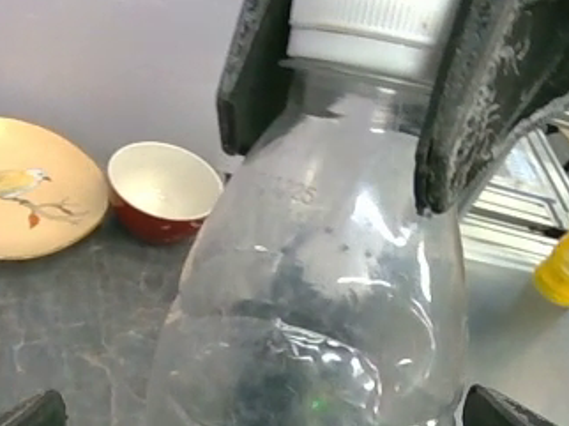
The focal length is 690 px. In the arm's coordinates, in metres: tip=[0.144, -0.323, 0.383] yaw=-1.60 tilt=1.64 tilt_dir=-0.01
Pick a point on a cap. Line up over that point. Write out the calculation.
Cap: pixel (373, 7)
Spot straight below the gripper: (262, 398)
Offset right in the image ≈ -0.005 m (measured parallel to the ground, though from here the point appears right of the landing spot)
Offset up in the image ≈ 0.019 m
Image right, in the arm's axes = (cos(yaw), sin(yaw)) = (cos(-1.60), sin(-1.60)) = (-0.029, -1.000)
Image up, in the arm's axes = (-sin(yaw), cos(yaw)) = (1.000, -0.029)
Move = offset right * image right + offset up * image up = -0.005 * (-0.029, -1.000) + 0.019 * (1.000, -0.029) = (0.019, 0.004) m
New position = tip + move = (0.144, -0.323) + (0.019, 0.004) = (0.163, -0.319) m
Length of the move = sqrt(0.019^2 + 0.004^2) = 0.019 m
Lined up before moving (within 0.02 m)? 0.019 < 0.02, so yes
